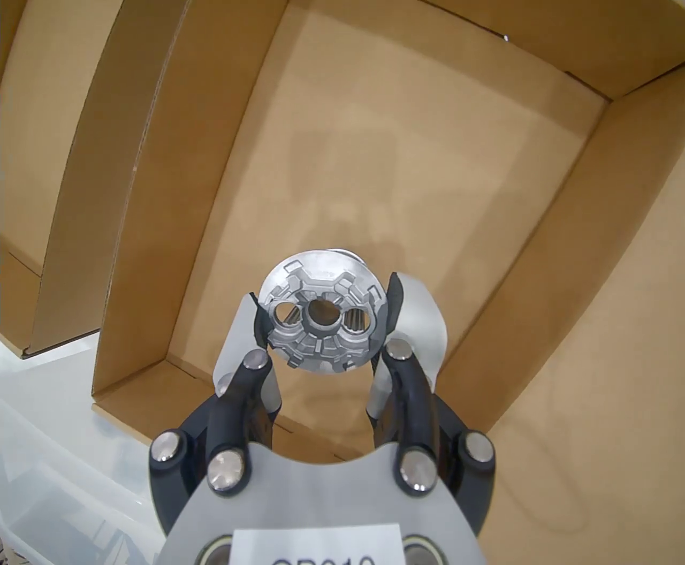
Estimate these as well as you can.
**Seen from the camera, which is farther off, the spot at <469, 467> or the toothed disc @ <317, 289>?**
The toothed disc @ <317, 289>

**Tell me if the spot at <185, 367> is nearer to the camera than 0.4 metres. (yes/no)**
Yes

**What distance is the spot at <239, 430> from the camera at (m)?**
Roughly 0.064 metres

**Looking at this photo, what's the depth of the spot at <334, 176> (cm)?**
Roughly 16.7 centimetres

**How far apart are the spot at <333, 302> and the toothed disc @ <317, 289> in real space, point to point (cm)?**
Roughly 0.9 centimetres

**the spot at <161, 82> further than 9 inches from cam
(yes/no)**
No

